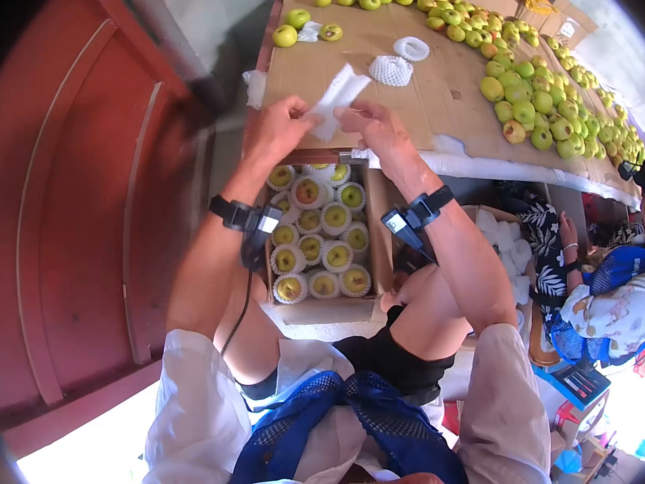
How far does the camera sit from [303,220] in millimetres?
649

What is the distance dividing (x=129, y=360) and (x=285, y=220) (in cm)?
55.6

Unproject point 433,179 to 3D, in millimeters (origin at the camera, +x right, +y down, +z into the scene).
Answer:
(136, -78, 277)

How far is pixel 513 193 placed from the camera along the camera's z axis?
1.955ft

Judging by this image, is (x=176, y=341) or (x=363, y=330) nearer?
(x=176, y=341)

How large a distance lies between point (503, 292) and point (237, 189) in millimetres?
367

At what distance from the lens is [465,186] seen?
77.5cm

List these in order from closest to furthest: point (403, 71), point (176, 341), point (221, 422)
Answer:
point (221, 422) → point (176, 341) → point (403, 71)

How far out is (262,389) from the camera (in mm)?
406

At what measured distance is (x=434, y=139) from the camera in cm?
43.6

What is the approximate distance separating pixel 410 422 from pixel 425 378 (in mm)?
187

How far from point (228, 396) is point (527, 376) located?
1.239 feet

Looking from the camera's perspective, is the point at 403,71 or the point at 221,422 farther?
the point at 403,71

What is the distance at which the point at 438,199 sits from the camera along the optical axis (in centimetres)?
27.9

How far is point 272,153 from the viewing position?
0.988 feet

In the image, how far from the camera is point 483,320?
26.7 centimetres

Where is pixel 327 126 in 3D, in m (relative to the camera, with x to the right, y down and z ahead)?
(0.006, -0.182, 0.361)

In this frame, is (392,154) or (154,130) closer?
(392,154)

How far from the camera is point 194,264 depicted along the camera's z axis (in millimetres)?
267

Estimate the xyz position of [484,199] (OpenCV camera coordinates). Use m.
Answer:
(0.582, -0.158, 0.748)

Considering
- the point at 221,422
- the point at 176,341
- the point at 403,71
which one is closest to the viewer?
the point at 221,422

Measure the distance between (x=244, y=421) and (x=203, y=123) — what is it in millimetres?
1037

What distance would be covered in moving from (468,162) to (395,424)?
0.483 m
